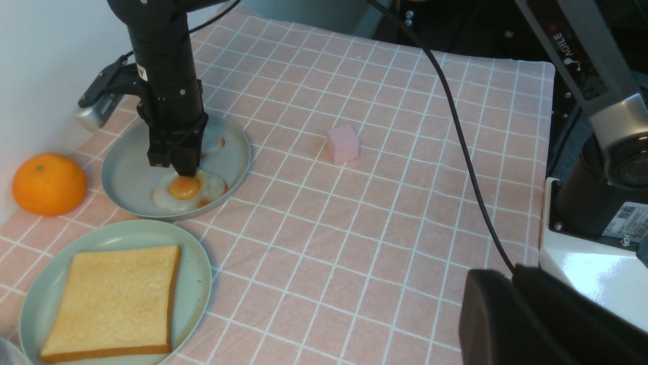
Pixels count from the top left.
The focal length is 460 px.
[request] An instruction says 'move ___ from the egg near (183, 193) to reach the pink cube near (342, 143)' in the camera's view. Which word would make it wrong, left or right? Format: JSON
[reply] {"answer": "left"}
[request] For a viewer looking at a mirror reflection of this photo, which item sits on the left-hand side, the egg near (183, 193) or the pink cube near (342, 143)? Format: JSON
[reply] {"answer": "the pink cube"}
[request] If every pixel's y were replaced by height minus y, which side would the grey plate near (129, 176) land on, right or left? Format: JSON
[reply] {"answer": "left"}
